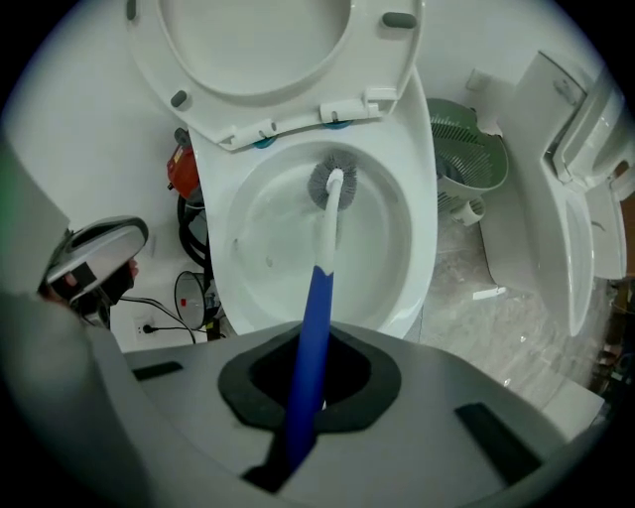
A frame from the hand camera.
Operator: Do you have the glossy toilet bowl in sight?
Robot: yes
